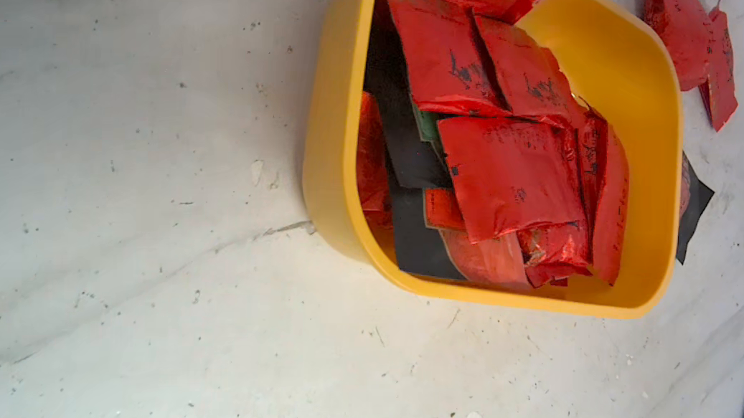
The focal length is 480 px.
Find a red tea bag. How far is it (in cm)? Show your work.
Position in the image: (508, 165)
Edge pixels: (499, 119), (523, 228)
Apparent span = sqrt((523 - 499)^2 + (228 - 119)^2) = 112 px
True span: about 5.2 cm
Depth = focal length * true span / apparent span = 480 * 5.2 / 112 = 22.3 cm
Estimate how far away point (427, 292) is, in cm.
20.1
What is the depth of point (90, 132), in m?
0.200
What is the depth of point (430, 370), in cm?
28.5
